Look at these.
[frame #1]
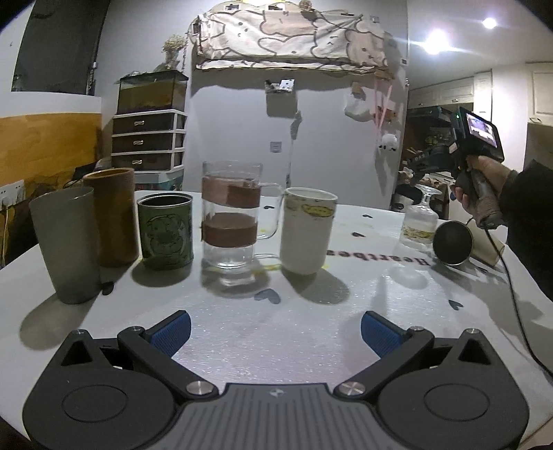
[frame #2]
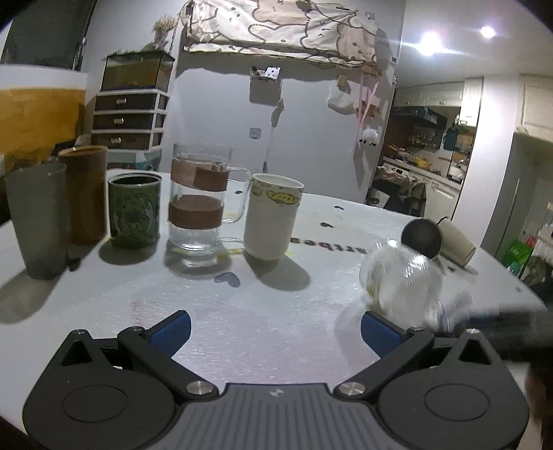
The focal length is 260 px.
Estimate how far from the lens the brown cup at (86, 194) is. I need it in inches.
The brown cup at (86, 194) has a depth from the camera of 9.7 inches.
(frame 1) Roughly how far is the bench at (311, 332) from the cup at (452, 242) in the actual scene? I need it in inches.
The distance from the bench at (311, 332) to the cup at (452, 242) is 13.6 inches.
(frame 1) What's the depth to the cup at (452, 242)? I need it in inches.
Measured from the camera, the cup at (452, 242) is 15.4 inches away.
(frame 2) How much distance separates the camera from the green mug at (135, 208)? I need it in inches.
The depth of the green mug at (135, 208) is 10.6 inches.
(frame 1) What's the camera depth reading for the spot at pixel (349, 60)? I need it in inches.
Judging by eye, the spot at pixel (349, 60) is 38.1 inches from the camera.
